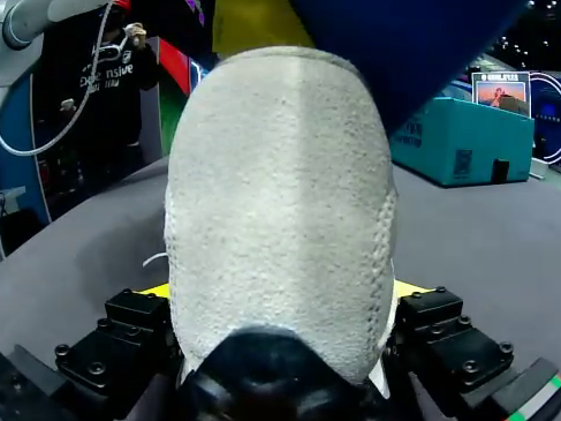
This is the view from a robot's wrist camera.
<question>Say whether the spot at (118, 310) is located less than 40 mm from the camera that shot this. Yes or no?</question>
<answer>no</answer>
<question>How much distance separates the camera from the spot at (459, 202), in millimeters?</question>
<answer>Approximately 272 mm.</answer>
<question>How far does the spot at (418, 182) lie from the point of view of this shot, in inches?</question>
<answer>Roughly 14.1 in from the viewpoint.</answer>
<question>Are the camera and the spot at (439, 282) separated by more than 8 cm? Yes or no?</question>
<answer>yes</answer>
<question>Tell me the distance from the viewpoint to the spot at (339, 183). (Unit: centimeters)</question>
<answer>It's 5.3 cm away.</answer>
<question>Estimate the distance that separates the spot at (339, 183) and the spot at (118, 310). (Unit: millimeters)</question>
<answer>~79 mm</answer>
